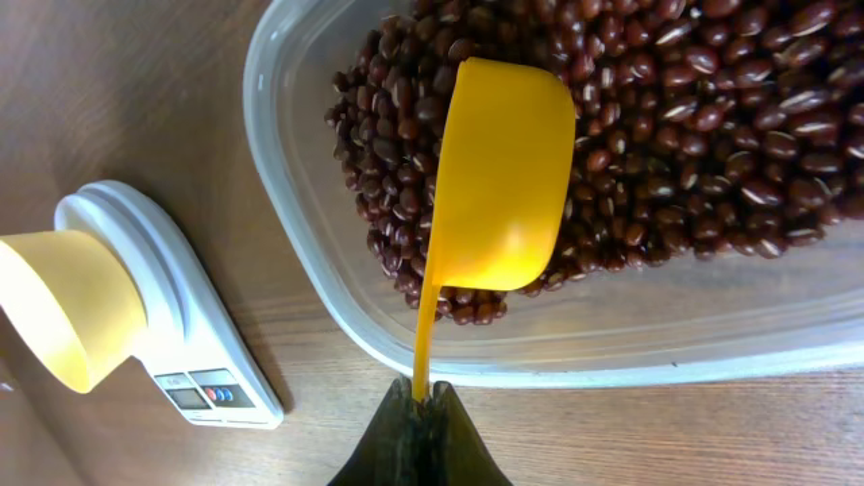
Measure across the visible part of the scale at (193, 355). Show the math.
True size: about 21.7 cm
Edges: (90, 184), (239, 426)
Size in the image = sqrt((239 - 90)^2 + (426 - 184)^2) = 284 px
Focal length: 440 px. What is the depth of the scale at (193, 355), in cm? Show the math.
Depth = focal length * true size / size in the image = 440 * 21.7 / 284 = 33.6 cm
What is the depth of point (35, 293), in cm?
32.8
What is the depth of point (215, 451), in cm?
44.9
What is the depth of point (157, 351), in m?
0.338
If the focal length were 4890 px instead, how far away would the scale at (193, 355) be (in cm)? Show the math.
Depth = focal length * true size / size in the image = 4890 * 21.7 / 284 = 373.6 cm
